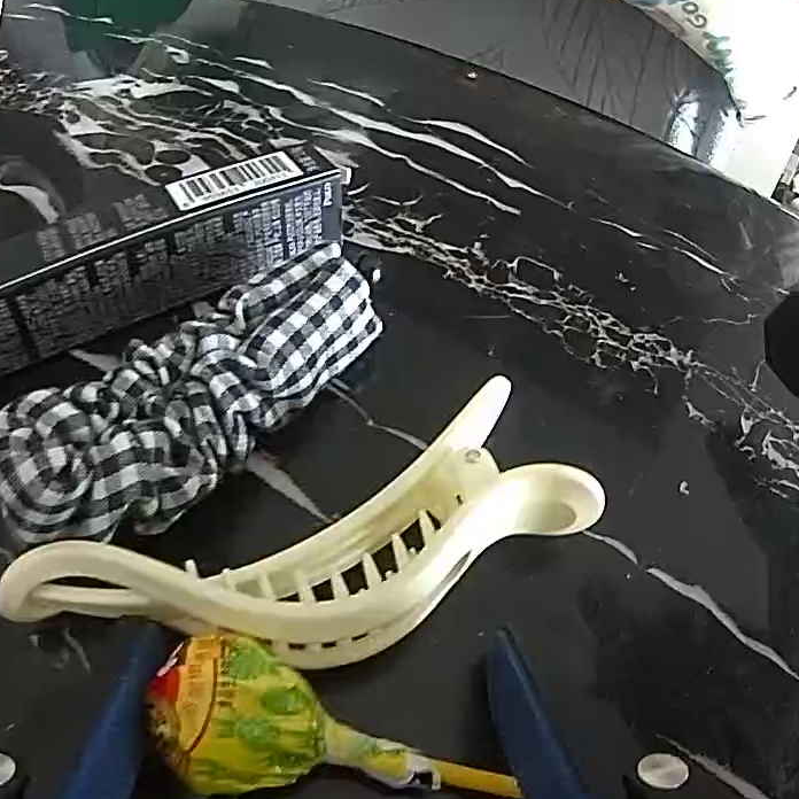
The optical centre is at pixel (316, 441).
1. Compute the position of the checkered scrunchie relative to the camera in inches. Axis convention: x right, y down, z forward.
-1.3, 0.0, 4.7
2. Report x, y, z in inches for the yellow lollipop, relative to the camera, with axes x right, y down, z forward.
-0.5, 1.6, 3.9
